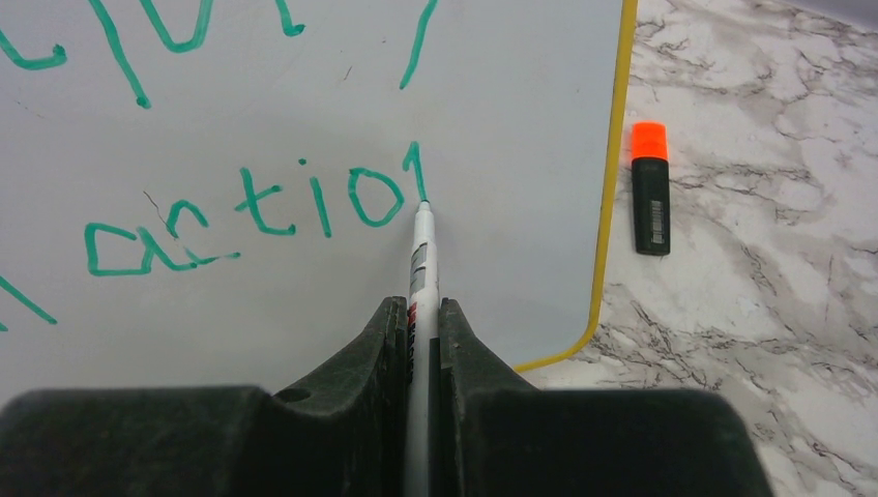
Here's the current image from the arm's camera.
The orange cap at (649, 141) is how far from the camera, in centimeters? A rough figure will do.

That's 34 cm.

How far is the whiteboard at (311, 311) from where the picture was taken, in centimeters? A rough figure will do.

Estimated at 21 cm.

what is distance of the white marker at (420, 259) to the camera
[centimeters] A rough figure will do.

It's about 16 cm away.

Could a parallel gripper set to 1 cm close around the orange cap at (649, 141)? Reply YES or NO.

NO

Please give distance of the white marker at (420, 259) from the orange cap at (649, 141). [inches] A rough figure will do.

Close to 10 in.

